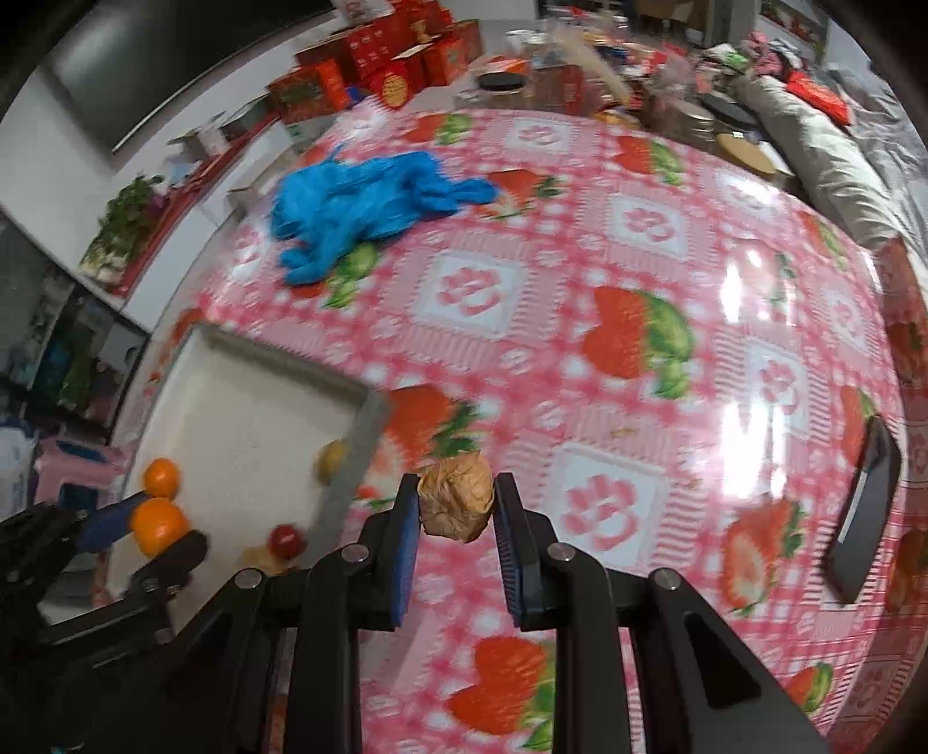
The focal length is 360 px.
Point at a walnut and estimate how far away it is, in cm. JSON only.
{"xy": [456, 503], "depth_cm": 10.7}
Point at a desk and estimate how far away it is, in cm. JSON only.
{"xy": [638, 325], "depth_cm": 22.2}
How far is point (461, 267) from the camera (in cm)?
26.3
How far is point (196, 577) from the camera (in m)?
0.201
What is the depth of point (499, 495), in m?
0.103
